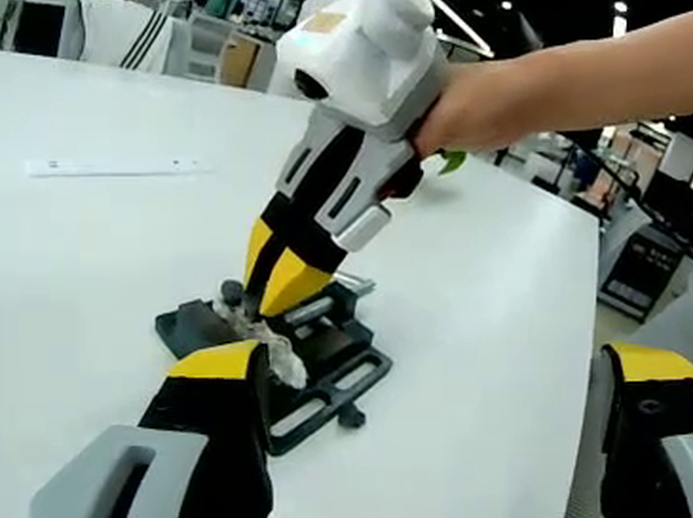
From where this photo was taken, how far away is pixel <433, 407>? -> 12.5 in
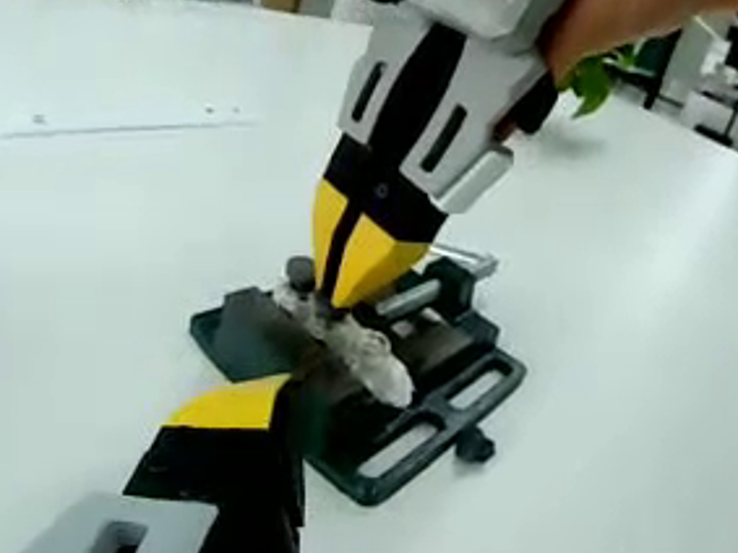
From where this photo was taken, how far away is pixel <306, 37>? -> 41.3 in
